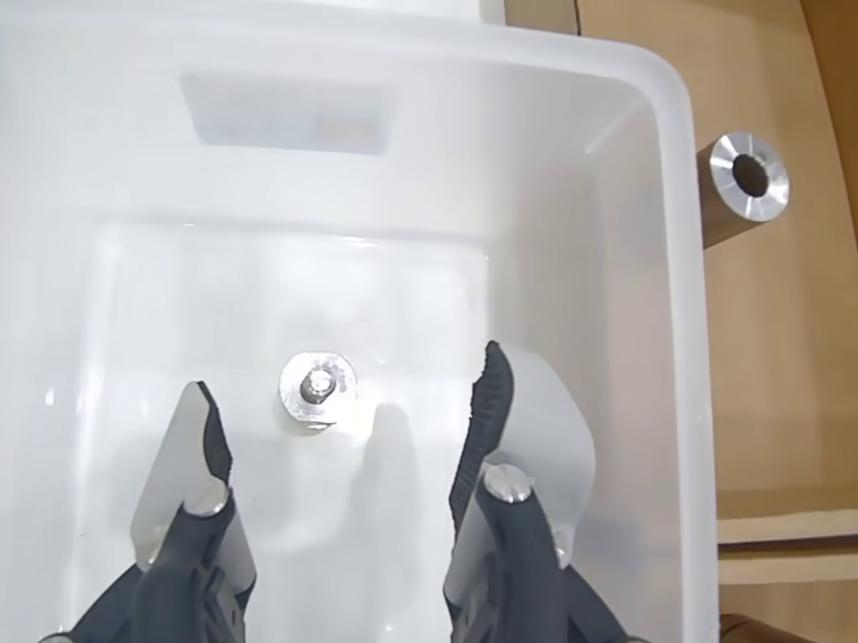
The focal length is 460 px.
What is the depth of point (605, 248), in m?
0.133
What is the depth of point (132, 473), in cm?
18.1
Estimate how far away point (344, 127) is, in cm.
13.9
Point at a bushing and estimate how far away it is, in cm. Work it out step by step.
Location: (747, 181)
Opposite edges: (715, 139), (753, 226)
Apparent span = √((753 − 715)² + (226 − 139)²) = 95 px
Actual span ≈ 3.7 cm
Depth = focal length × actual span ÷ apparent span = 460 × 3.7 ÷ 95 = 17.9 cm
